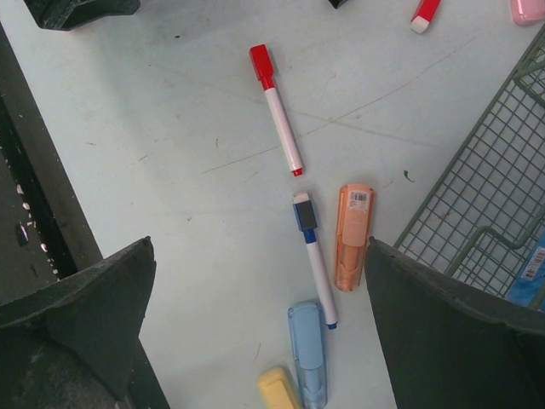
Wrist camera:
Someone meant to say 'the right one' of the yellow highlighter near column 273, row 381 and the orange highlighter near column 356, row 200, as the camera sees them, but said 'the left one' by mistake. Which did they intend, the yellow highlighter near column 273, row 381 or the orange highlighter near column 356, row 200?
the orange highlighter
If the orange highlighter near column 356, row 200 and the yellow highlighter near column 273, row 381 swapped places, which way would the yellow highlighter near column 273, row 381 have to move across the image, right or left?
right
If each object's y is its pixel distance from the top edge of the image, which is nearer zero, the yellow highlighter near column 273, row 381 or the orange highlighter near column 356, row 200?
the orange highlighter
